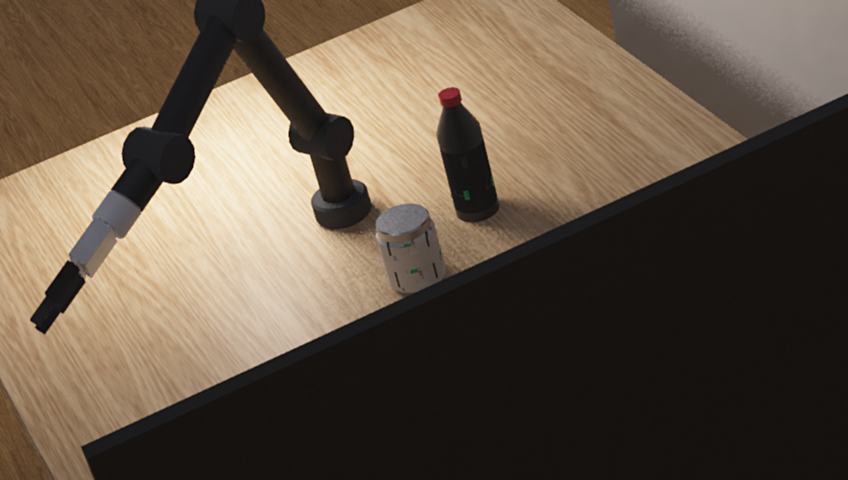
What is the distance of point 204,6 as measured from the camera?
2.768 m

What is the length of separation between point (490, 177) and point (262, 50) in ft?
1.195

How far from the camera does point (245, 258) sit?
300.6 cm

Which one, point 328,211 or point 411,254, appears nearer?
point 411,254

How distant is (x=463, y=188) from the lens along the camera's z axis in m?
2.924

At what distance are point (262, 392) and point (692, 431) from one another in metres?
0.471

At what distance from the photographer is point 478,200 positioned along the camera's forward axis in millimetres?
2935

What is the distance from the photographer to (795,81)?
316.4cm

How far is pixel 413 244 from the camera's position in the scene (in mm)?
2798

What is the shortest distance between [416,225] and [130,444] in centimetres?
101.2

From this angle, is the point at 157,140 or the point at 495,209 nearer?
the point at 157,140

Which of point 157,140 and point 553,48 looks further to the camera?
point 553,48

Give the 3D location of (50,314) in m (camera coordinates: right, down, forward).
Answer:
(-0.458, 0.091, 2.646)

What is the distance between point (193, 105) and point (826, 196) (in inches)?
37.07

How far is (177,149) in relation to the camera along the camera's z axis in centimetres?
265.7

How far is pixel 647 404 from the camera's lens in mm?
2067

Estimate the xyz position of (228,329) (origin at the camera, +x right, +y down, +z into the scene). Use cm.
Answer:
(-26.0, 11.9, 287.2)

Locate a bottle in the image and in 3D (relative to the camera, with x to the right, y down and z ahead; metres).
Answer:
(465,160), at (0.056, -0.107, 2.898)
